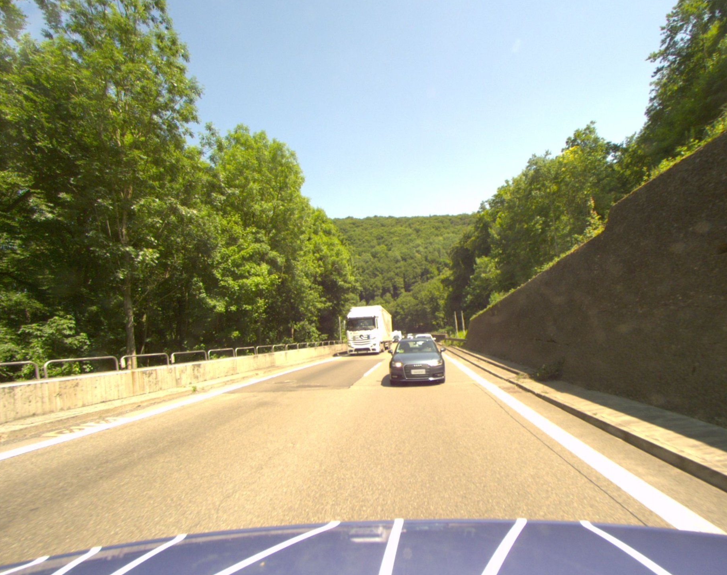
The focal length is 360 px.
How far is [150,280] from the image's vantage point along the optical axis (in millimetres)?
18184

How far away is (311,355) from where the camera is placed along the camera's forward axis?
2614 cm

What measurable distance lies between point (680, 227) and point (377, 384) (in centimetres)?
872

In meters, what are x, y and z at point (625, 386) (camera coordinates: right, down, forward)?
(4.89, 1.82, 6.08)

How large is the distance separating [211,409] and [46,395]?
3.07 meters

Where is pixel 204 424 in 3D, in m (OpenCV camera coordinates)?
(-3.18, 2.81, 7.42)

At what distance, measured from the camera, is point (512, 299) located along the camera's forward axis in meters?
16.8

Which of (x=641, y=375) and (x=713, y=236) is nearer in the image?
(x=713, y=236)

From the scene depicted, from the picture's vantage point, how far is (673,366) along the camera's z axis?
5073mm

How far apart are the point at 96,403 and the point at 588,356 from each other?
38.0 feet

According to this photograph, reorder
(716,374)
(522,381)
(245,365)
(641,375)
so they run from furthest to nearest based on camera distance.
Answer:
(245,365) > (522,381) > (641,375) > (716,374)

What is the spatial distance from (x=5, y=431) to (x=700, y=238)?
12468 mm

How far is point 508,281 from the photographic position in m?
65.6

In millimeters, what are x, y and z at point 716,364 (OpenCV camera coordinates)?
(4770, 1013, 4322)

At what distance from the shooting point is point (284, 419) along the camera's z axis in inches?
294

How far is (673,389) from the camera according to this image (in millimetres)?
4928

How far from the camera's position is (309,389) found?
39.2ft

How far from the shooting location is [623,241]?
7.85 meters

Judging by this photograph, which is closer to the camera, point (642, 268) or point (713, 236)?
point (713, 236)

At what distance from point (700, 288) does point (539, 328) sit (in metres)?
6.84

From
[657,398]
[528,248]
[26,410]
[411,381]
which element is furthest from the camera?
[528,248]

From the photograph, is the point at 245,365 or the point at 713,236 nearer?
the point at 713,236

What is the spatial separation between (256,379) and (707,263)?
14933mm
